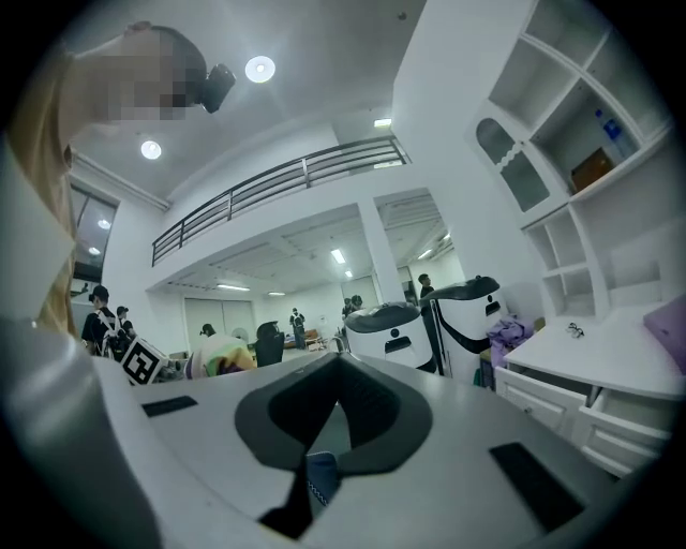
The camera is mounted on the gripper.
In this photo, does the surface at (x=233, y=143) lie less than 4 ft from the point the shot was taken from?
Nope
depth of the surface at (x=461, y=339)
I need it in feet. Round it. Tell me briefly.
About 3 ft from the camera.
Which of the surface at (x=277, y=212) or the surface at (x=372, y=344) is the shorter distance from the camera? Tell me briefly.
The surface at (x=372, y=344), it seems.
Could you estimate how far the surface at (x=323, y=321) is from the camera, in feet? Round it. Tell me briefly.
Depth: 19 ft.
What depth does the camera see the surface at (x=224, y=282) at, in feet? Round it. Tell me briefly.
Depth: 15 ft.
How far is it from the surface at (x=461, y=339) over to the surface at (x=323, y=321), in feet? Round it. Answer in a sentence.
I'd say 17 ft.
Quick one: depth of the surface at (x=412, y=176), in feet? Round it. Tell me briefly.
Close to 6 ft.
